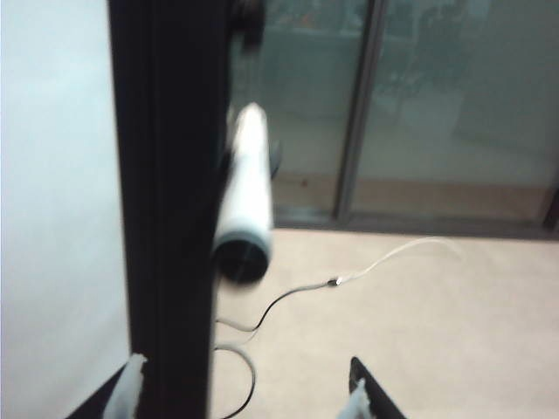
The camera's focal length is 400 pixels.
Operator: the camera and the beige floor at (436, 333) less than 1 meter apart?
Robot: no
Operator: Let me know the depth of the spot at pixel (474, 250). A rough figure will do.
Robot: approx. 1.9 meters
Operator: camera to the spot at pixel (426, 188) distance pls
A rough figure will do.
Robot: approx. 1.8 meters
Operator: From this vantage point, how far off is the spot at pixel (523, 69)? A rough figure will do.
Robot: approx. 1.6 meters
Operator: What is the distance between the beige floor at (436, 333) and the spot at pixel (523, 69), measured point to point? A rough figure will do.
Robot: approx. 1.1 meters
